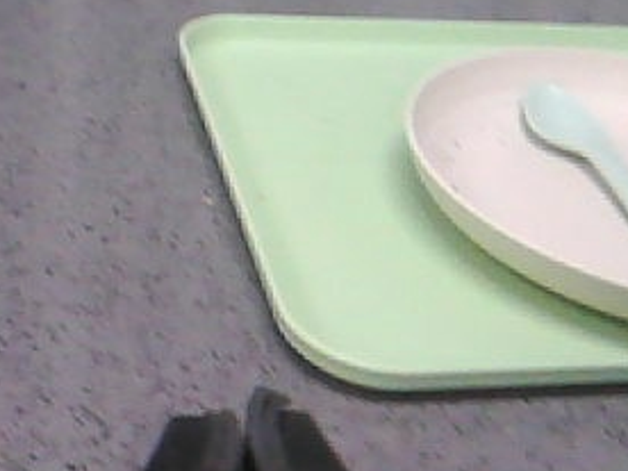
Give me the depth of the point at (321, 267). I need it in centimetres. Around 40.2 centimetres.
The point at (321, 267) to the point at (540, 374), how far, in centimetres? Around 8.9 centimetres.
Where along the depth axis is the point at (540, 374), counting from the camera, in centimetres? Around 35.3 centimetres.
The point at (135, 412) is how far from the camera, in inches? Around 12.8 inches.
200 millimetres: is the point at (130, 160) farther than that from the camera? Yes.
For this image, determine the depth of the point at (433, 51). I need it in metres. Around 0.581 metres.
